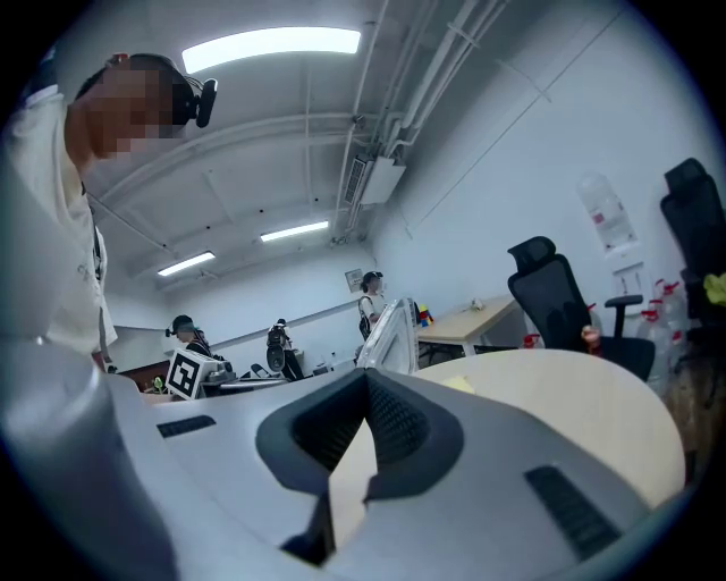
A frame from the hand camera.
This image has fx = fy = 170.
The spot at pixel 496,348 and the spot at pixel 388,192: which is further from the camera?
Answer: Looks like the spot at pixel 388,192.
How far is the spot at pixel 431,261 from me, looking through this camera? (in m)
Answer: About 2.60 m.
Of the two, the spot at pixel 368,177 and the spot at pixel 287,243, which one is farther back?
Answer: Looks like the spot at pixel 287,243.
Tell me how far into the scene the spot at pixel 251,259 sits, measured from the camera. (in m)
Answer: Roughly 3.72 m from the viewpoint.
What's the range from the camera to the spot at pixel 261,272? (in m)
Answer: Its depth is about 3.87 m.
